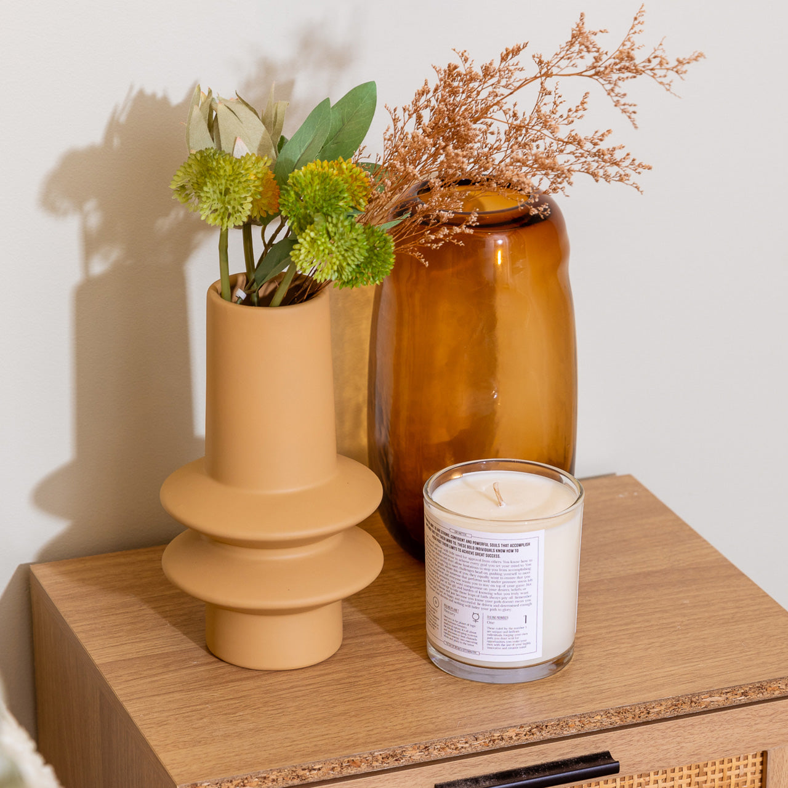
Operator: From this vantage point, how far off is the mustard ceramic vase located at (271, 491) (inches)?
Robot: Along the camera's viewing axis, the mustard ceramic vase located at (271, 491) is 31.6 inches out.
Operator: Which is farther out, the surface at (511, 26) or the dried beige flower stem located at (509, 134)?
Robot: Depth comparison of the surface at (511, 26) and the dried beige flower stem located at (509, 134): the farther is the surface at (511, 26).
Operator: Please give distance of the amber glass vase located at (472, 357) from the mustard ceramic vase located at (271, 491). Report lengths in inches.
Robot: The mustard ceramic vase located at (271, 491) lies at a distance from the amber glass vase located at (472, 357) of about 6.3 inches.
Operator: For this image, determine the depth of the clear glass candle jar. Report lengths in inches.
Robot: As far as I can tell, the clear glass candle jar is 31.0 inches from the camera.
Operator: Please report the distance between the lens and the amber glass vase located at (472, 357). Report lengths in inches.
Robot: The camera is separated from the amber glass vase located at (472, 357) by 34.9 inches.
